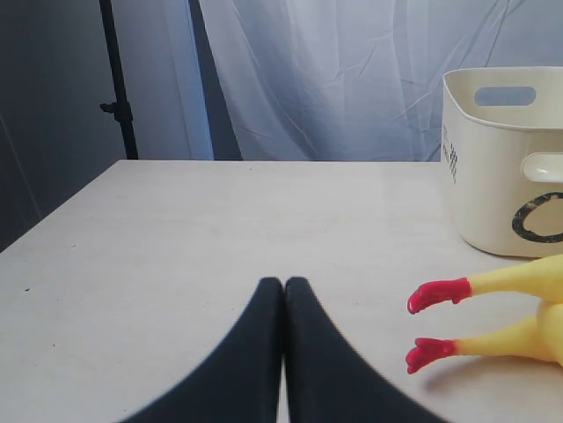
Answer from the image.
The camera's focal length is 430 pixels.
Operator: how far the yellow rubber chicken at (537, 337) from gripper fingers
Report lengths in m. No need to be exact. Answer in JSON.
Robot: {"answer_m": 0.28}
